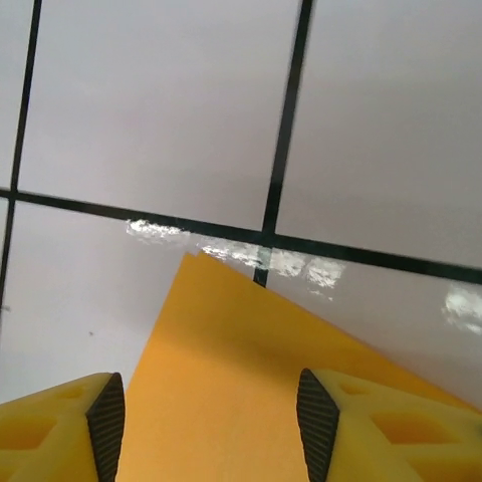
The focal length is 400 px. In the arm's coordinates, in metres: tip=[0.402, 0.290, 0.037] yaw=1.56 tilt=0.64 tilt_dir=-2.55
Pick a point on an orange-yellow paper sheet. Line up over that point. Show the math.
Orange-yellow paper sheet: pixel (213, 391)
Where the gripper would land: (243, 367)
Error right in the picture ≈ -0.010 m
Error up in the picture ≈ -0.008 m
Picture right, in the arm's axes = (cos(yaw), sin(yaw)) = (cos(1.56), sin(1.56)) = (0.011, 1.000)
Picture up, in the arm's axes = (-sin(yaw), cos(yaw)) = (-1.000, 0.011)
Move = error right × picture right + error up × picture up = -0.010 × (0.011, 1.000) + (-0.008) × (-1.000, 0.011) = (0.008, -0.010) m
Goal = tip + move = (0.402, 0.290) + (0.008, -0.010) = (0.410, 0.280) m
Length of the move = √(0.008² + (-0.010)²) = 0.013 m
Already lined up (within 0.02 m)? 0.013 < 0.02, so yes
